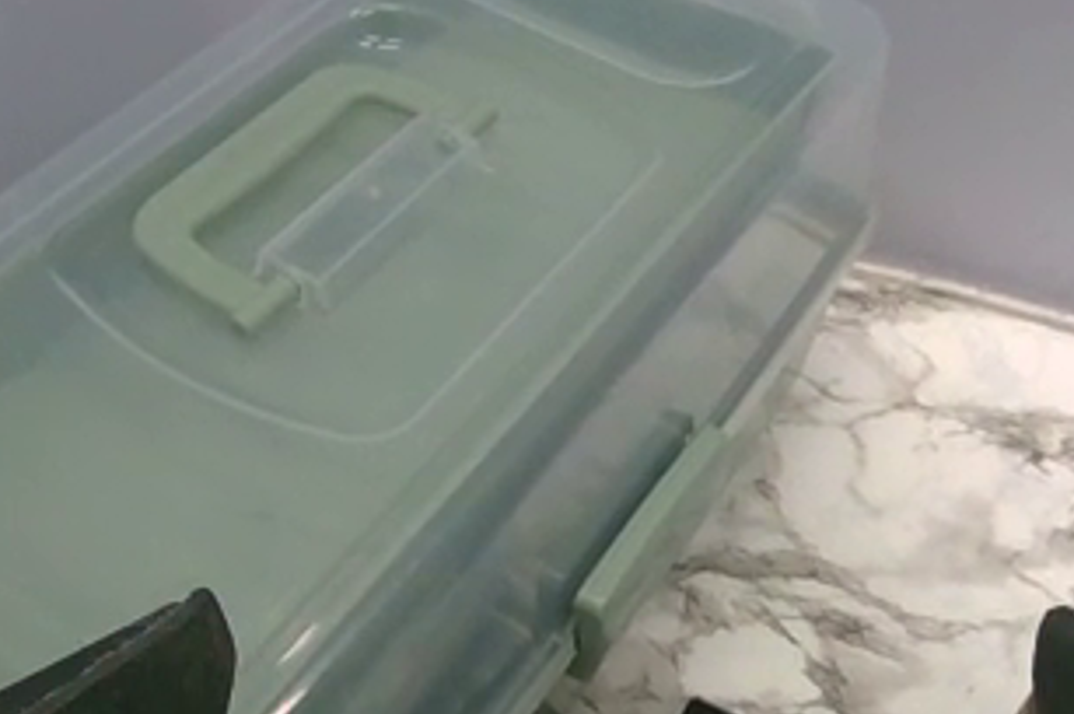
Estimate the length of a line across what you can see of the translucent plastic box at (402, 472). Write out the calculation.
Real size ≈ 22.5 cm
Endpoints: (41, 172), (604, 639)
Size in pixels = √((604 − 41)² + (639 − 172)²) = 731 px
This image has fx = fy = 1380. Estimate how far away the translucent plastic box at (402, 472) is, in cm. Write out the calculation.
Distance = focal length × real size / size in pixels = 1380 × 22.5 / 731 = 42.5 cm
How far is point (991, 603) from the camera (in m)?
0.617
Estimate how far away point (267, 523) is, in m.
0.349
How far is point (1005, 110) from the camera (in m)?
0.660
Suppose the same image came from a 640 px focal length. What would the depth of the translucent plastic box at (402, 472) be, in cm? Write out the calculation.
Distance = focal length × real size / size in pixels = 640 × 22.5 / 731 = 19.7 cm
